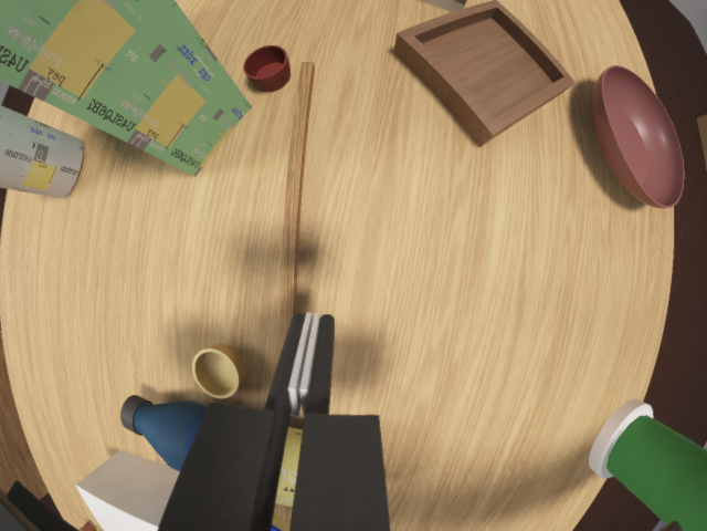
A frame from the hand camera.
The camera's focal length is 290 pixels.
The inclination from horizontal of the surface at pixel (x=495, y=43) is 0 degrees.
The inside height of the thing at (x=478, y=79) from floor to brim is 0.015 m.
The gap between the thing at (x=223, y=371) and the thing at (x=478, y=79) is 0.217 m.
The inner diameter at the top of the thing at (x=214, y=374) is 0.032 m.
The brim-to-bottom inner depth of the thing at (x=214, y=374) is 0.012 m.
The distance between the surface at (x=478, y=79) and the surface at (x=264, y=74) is 0.158 m.
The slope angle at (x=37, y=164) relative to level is 90 degrees.
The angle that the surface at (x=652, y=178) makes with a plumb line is 55 degrees.
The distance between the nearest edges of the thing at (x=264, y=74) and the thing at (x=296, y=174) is 0.008 m.
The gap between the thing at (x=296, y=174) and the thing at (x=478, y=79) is 0.061 m.
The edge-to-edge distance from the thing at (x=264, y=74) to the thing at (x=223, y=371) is 0.180 m.
